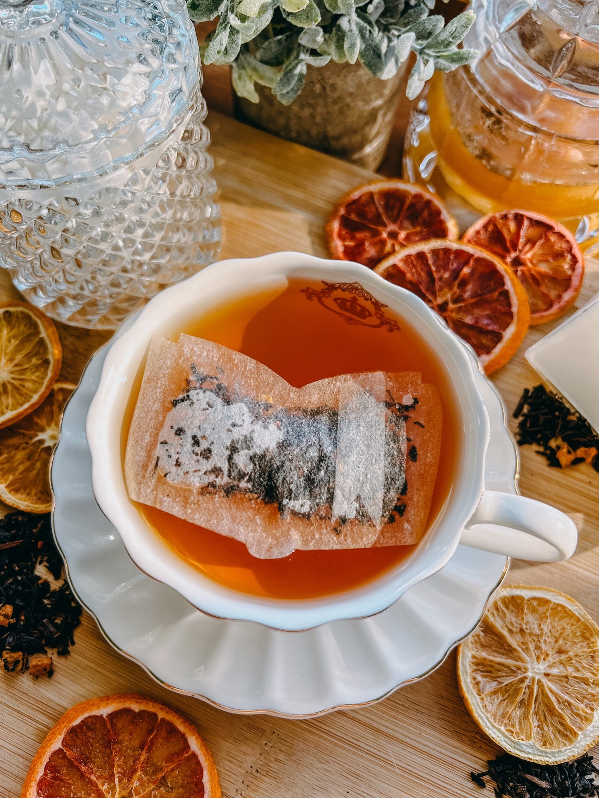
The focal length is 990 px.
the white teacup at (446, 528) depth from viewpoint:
25.1 cm
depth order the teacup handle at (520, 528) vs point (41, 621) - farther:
Point (41, 621)
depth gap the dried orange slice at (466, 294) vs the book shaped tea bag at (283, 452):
4.8 cm
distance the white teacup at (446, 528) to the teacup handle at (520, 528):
1.9 cm
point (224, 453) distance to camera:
27.4 cm
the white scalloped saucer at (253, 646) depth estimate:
28.4 cm
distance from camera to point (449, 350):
26.2 cm
